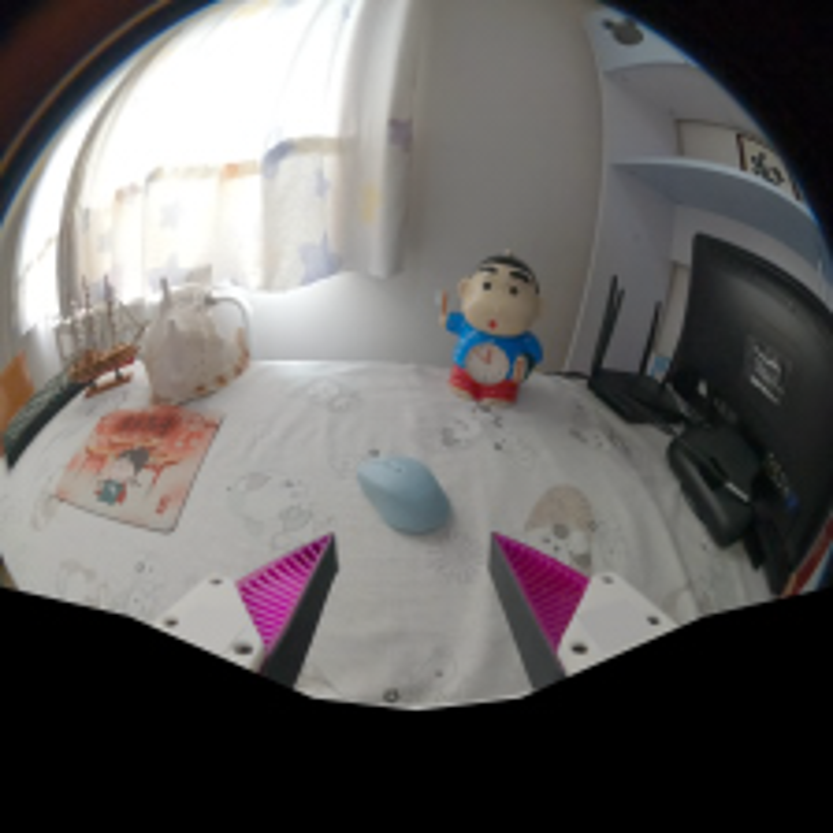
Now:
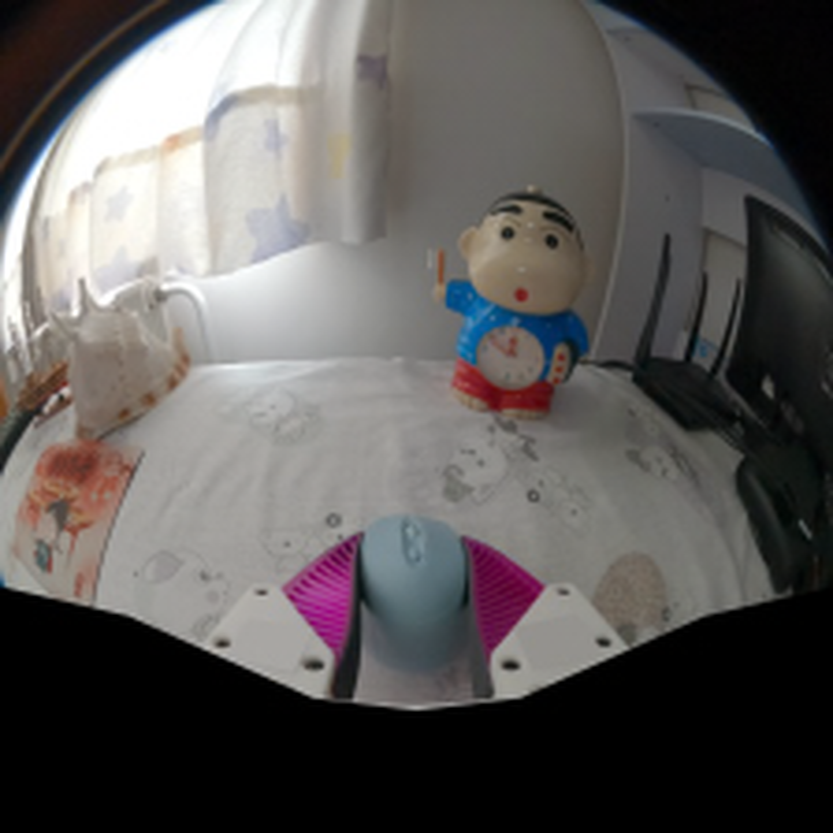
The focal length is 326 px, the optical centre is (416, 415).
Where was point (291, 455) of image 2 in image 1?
[344, 418]
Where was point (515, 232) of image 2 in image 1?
[491, 285]
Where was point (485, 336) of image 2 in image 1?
[470, 350]
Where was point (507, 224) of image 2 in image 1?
[487, 280]
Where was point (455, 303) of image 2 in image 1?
[453, 327]
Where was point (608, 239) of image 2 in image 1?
[580, 275]
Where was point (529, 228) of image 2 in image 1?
[500, 283]
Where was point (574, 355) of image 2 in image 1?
[530, 363]
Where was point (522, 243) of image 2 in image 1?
[495, 293]
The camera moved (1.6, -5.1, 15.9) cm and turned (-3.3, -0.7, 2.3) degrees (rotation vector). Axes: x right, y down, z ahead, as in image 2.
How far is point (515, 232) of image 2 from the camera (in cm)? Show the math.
Match in image 1: (491, 285)
Lens distortion: too large to triangulate
Depth ≈ 21.8 cm
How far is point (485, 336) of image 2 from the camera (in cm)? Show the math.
Match in image 1: (470, 350)
Lens distortion: small
With the camera's turn undone = (470, 350) rotated by (3.3, 0.7, -2.3) degrees = (472, 328)
Disparity in x = 472 - 485 = -13 px
Pixels from centre = 472 - 416 = 56 px
Depth = (focal length × move right - pixels from centre × move ahead) / disparity = (326 × 1.6 - 56 × 15.9) / (-13) = (521.6 - 890.4) / (-13) = -368.8 / (-13) = 28.4 cm
